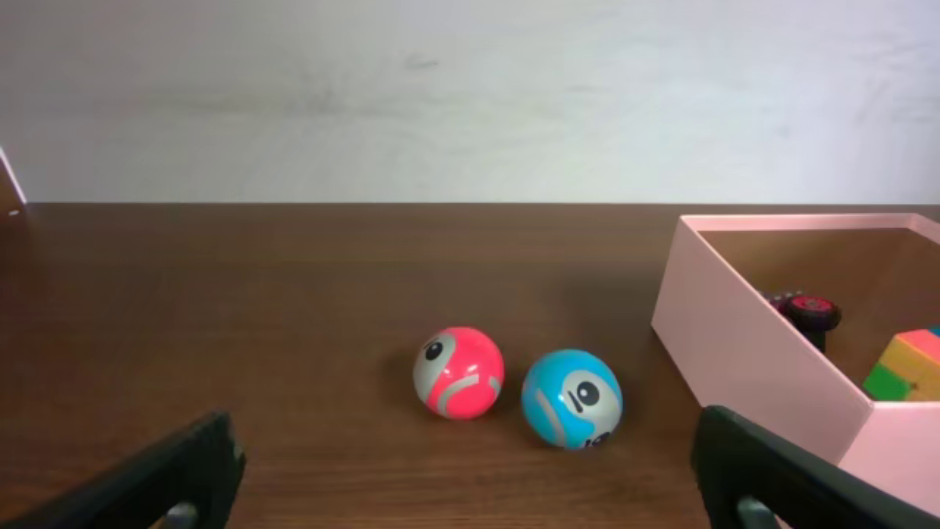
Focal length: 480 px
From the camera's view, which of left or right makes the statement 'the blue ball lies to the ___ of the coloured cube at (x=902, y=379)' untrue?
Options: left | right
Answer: right
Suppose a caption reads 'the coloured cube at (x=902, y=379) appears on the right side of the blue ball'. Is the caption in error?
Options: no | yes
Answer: no
